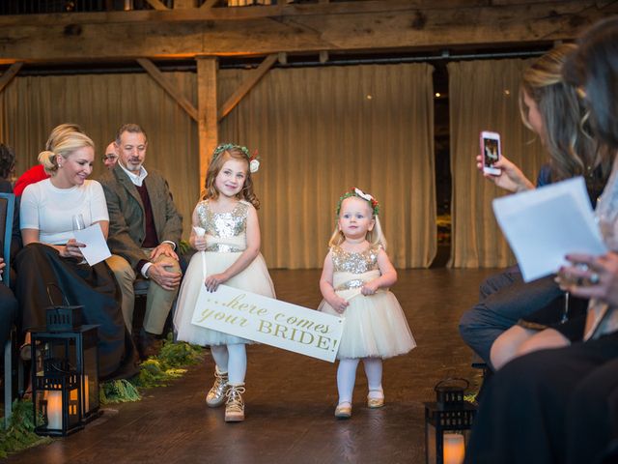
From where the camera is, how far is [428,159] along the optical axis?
11984 millimetres

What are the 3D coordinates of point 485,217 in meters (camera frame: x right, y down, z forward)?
(2.38, -0.20, 11.94)

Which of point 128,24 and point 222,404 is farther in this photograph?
point 128,24

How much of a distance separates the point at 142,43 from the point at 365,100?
317cm

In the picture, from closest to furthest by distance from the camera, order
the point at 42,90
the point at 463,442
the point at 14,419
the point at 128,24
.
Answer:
1. the point at 463,442
2. the point at 14,419
3. the point at 128,24
4. the point at 42,90

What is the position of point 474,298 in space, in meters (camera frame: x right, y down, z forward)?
(1.50, 0.60, 8.02)

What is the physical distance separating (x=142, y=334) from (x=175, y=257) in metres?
0.49

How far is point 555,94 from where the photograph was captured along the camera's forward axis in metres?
2.32

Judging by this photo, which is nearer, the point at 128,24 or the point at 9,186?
the point at 9,186

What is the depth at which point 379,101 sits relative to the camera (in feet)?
39.5

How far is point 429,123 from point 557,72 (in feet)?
32.2

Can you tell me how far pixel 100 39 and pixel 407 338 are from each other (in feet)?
25.9

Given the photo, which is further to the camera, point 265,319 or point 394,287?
point 394,287

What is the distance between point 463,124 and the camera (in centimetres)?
1191

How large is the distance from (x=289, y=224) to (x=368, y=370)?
8.37 m

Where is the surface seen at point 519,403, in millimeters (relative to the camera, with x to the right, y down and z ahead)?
(415, 339, 1747)

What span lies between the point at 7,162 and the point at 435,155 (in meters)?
9.43

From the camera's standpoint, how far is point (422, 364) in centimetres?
492

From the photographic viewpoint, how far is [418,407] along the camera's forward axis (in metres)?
3.88

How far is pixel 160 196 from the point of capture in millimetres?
5297

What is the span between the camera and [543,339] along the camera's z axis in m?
2.15

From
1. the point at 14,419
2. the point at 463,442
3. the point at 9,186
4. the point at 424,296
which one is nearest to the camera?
the point at 463,442

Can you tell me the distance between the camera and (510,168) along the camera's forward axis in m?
2.76
